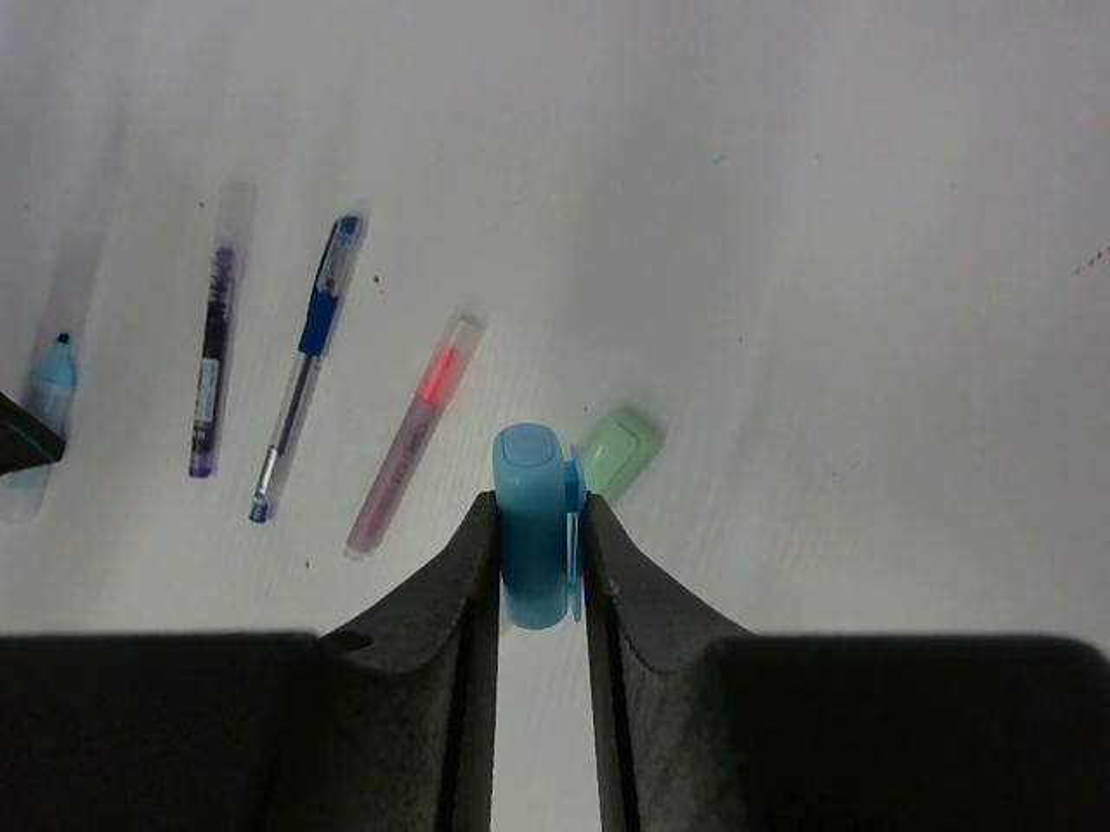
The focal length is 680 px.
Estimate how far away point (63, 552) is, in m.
0.356
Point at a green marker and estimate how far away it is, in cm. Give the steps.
Position in the image: (616, 451)
Edge pixels: (593, 431), (639, 471)
Size in the image = √((639 − 593)² + (471 − 431)²) = 61 px
Physical size ≈ 2.4 cm
Depth = focal length × physical size ÷ size in the image = 680 × 2.4 ÷ 61 = 26.8 cm
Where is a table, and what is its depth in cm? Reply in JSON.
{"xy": [833, 260], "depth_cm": 26.2}
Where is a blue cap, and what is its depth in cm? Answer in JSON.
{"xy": [533, 470], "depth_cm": 13.6}
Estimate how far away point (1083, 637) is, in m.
0.244
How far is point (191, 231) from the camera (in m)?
0.333
